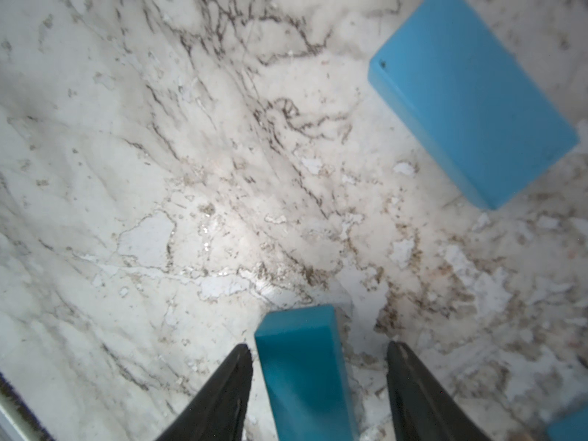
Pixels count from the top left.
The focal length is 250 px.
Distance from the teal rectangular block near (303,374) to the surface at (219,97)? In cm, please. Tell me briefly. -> 10.3 cm
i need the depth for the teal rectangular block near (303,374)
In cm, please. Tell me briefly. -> 9.1 cm from the camera.
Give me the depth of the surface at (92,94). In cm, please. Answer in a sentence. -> The camera is 11.1 cm from the surface at (92,94).
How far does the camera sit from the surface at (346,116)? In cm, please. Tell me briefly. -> 8.9 cm or so.
